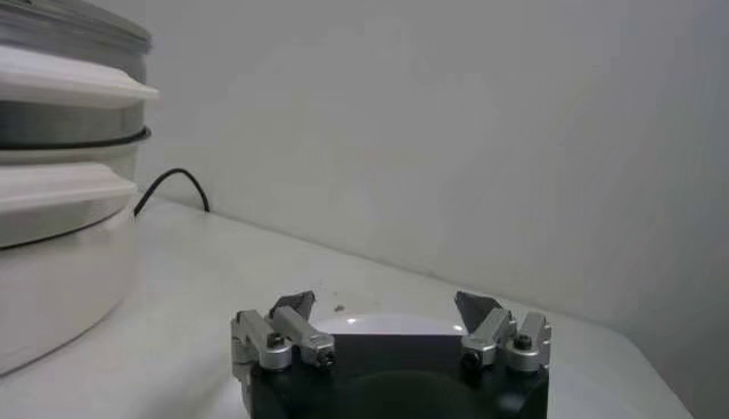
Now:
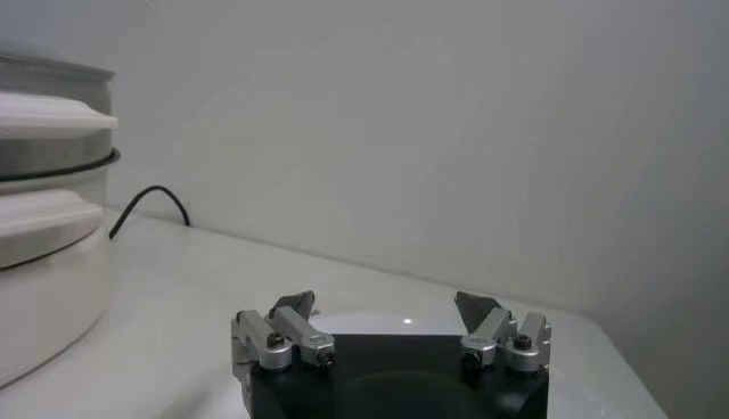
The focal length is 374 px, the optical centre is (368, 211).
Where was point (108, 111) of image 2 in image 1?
[145, 83]
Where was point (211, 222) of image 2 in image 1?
[231, 208]
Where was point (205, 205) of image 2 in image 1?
[226, 191]
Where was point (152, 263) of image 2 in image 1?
[171, 247]
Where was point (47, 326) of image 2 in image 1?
[71, 304]
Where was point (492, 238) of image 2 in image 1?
[521, 242]
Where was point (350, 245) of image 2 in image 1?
[372, 241]
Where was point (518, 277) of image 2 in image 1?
[546, 284]
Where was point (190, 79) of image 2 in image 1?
[219, 61]
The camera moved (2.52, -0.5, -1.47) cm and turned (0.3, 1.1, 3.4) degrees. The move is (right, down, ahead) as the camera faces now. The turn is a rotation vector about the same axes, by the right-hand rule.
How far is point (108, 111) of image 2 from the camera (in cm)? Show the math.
In image 1: (145, 83)
Lens distortion: small
Corrected for the turn = (145, 83) rotated by (-0.3, -1.1, -3.4) degrees = (128, 97)
Disparity in x = 128 − 108 = 20 px
Pixels from centre = 128 − 368 = -240 px
Depth = (focal length × move right − pixels from centre × move ahead) / disparity = (374 × 2.52 − (-240) × (-1.47)) / 20 = (942.48 − 352.8) / 20 = 589.68 / 20 = 29.5 cm
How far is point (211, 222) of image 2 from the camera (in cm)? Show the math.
In image 1: (231, 208)
Lens distortion: small
Corrected for the turn = (231, 208) rotated by (-0.3, -1.1, -3.4) degrees = (223, 218)
Disparity in x = 223 − 211 = 12 px
Pixels from centre = 223 − 368 = -145 px
Depth = (focal length × move right − pixels from centre × move ahead) / disparity = (374 × 2.52 − (-145) × (-1.47)) / 12 = (942.48 − 213.15) / 12 = 729.33 / 12 = 60.8 cm
